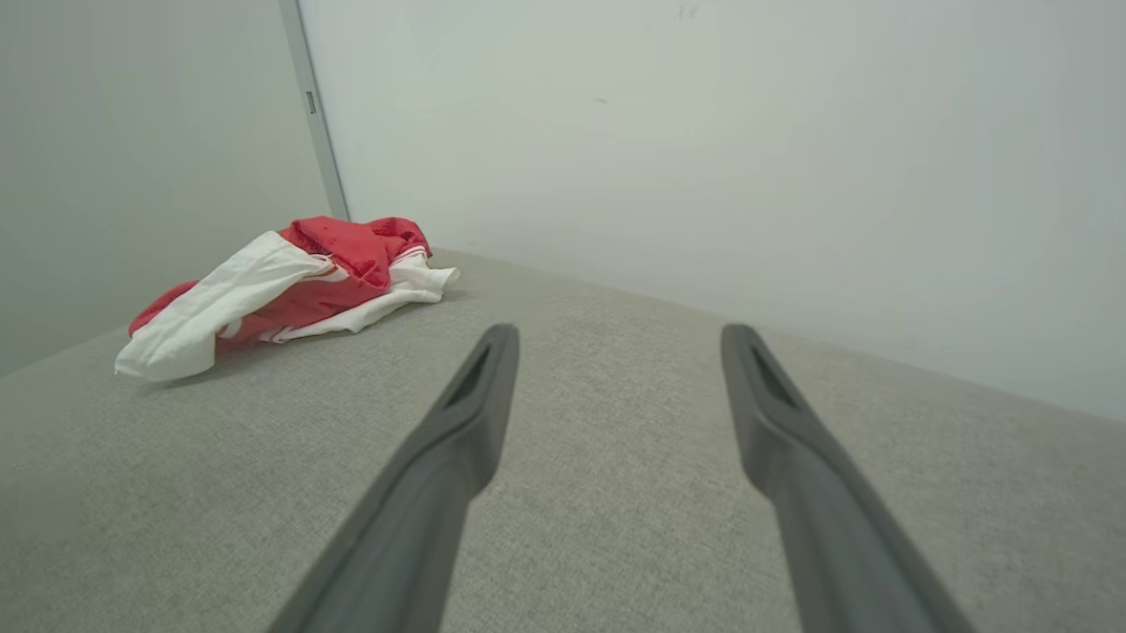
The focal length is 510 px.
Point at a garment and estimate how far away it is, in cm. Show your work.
Location: (325, 274)
Edges: (264, 233), (291, 339)
Size in the image = sqrt((291 - 264)^2 + (339 - 233)^2) = 109 px
Actual size ≈ 8.4 cm
Depth = focal length * actual size / size in the image = 510 * 8.4 / 109 = 39.3 cm
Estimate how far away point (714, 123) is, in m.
0.563
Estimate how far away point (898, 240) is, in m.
0.506
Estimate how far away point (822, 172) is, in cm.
52.1
